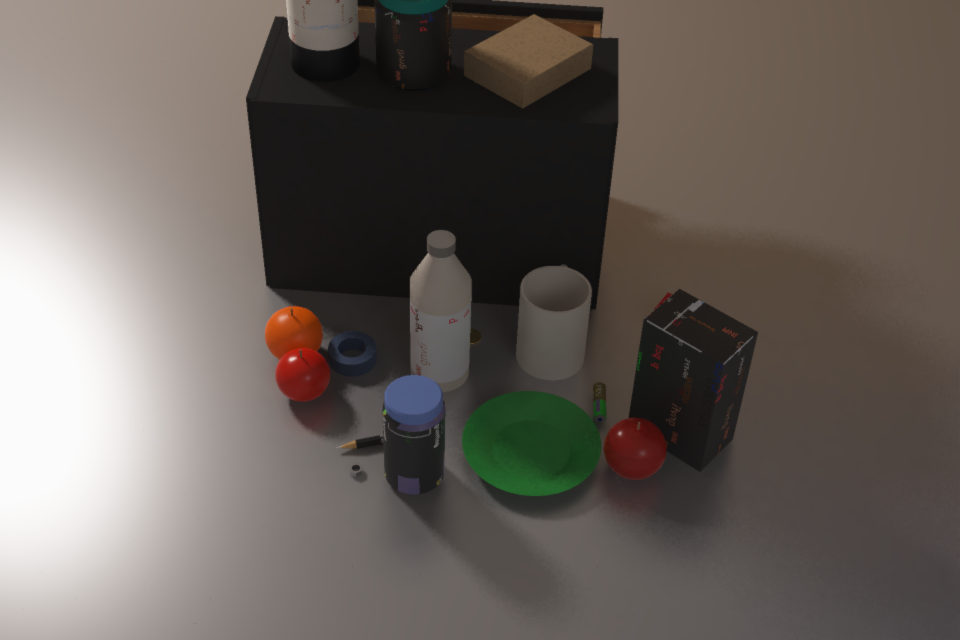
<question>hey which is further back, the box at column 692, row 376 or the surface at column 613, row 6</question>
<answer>surface at column 613, row 6</answer>
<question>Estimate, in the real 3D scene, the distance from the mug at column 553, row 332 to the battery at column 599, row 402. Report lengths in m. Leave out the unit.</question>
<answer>0.09</answer>
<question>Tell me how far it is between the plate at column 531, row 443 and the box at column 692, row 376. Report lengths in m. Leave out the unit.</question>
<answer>0.20</answer>
